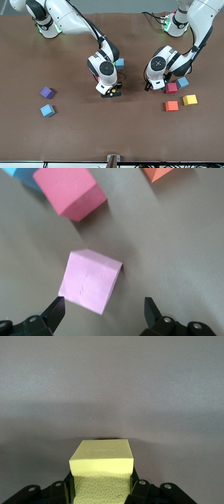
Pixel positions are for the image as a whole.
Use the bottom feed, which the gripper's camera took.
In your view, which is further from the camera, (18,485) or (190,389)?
(18,485)

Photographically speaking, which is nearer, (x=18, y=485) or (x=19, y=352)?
(x=19, y=352)

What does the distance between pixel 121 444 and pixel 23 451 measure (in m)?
0.163

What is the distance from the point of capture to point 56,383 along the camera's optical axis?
0.647 ft

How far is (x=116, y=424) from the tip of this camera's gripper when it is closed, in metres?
0.068

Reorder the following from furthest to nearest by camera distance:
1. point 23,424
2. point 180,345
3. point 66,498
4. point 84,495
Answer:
1. point 23,424
2. point 180,345
3. point 84,495
4. point 66,498

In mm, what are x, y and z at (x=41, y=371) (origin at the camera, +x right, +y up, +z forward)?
(-105, 72, 196)

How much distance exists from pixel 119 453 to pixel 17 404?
0.176 m

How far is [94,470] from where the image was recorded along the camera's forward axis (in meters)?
0.125

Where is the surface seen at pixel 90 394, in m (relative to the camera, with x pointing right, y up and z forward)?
(-0.033, 0.038, 0.197)

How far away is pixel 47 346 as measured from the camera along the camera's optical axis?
0.191 meters

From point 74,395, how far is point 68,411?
2.5 cm

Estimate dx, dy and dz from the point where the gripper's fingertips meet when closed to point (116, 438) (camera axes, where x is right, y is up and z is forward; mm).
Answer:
(16, 32, 40)

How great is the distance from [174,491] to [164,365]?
15.9cm

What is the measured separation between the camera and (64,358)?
0.192 m

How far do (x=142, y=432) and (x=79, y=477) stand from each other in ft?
0.366

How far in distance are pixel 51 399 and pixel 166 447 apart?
0.609 feet

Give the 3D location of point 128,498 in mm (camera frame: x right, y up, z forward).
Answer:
(10, -51, 87)

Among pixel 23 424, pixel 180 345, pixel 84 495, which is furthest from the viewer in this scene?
pixel 23 424

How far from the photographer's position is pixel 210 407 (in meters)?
0.192

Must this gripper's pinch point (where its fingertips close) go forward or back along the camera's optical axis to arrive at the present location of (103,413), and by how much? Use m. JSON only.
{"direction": "forward", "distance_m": 0.036}

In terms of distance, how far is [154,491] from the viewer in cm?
10.8

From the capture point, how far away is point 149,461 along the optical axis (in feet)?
0.677

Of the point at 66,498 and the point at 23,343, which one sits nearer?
the point at 66,498

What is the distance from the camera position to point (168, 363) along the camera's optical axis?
18.7 centimetres

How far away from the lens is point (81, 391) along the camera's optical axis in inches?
7.76

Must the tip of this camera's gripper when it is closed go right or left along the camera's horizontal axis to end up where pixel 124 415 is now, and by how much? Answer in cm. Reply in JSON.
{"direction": "right", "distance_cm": 2.8}
